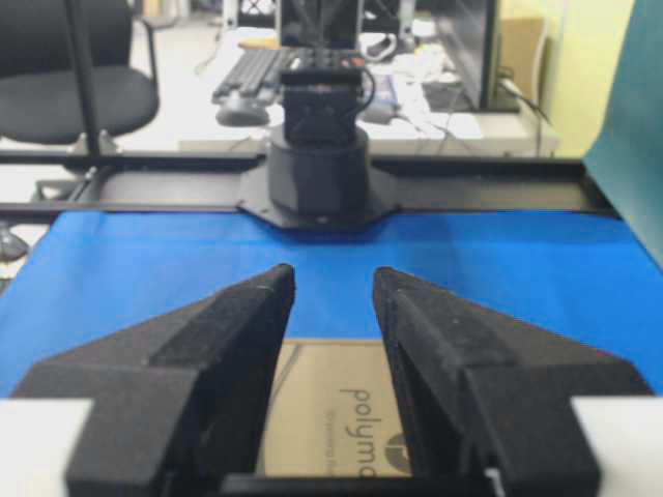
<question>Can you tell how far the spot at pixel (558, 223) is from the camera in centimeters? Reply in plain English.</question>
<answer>About 54.2cm from the camera.</answer>
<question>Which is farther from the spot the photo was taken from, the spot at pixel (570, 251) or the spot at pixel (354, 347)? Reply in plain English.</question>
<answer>The spot at pixel (570, 251) is deeper.</answer>
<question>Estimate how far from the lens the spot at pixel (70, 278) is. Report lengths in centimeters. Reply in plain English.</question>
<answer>The camera is 46.0cm from the spot at pixel (70, 278).</answer>
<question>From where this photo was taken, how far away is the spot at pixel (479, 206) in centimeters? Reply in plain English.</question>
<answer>Looks like 56.7cm.</answer>
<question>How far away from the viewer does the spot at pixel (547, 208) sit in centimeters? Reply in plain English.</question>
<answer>Roughly 56.6cm from the viewpoint.</answer>
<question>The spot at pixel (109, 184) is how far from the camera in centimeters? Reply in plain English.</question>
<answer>Depth: 60.3cm.</answer>
